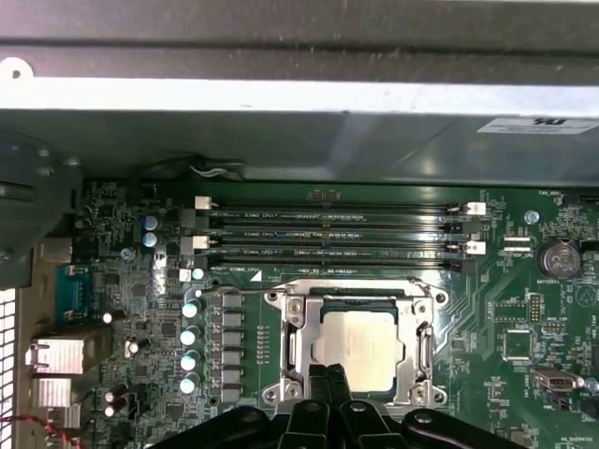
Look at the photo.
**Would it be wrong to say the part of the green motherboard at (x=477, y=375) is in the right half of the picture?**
no

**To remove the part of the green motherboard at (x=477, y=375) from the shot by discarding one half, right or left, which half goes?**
right

